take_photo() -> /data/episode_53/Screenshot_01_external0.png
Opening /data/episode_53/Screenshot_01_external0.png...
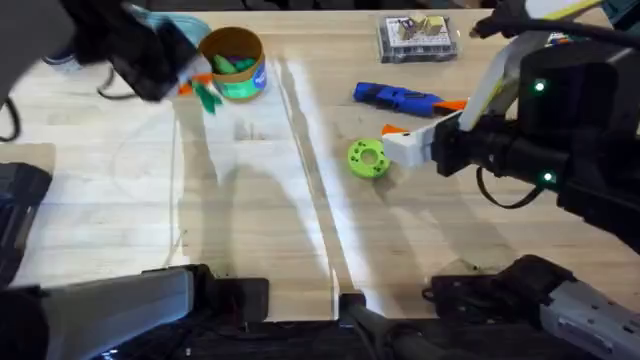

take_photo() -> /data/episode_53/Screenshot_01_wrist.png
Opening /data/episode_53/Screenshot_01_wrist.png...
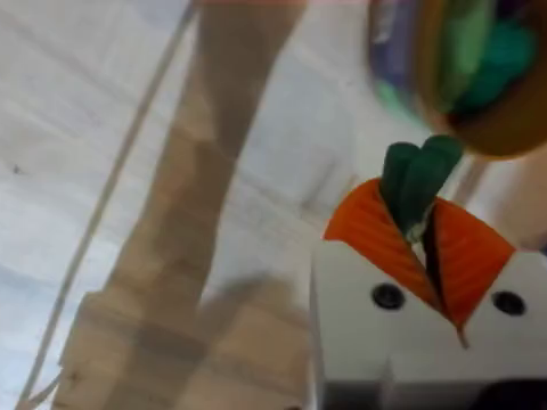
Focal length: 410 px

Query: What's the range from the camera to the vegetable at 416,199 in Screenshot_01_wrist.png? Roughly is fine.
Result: about 14 cm
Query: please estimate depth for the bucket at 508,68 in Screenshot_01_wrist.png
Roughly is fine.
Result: about 30 cm
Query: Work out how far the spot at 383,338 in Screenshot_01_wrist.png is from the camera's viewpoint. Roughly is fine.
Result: about 9 cm
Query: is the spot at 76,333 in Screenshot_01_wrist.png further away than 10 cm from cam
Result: yes
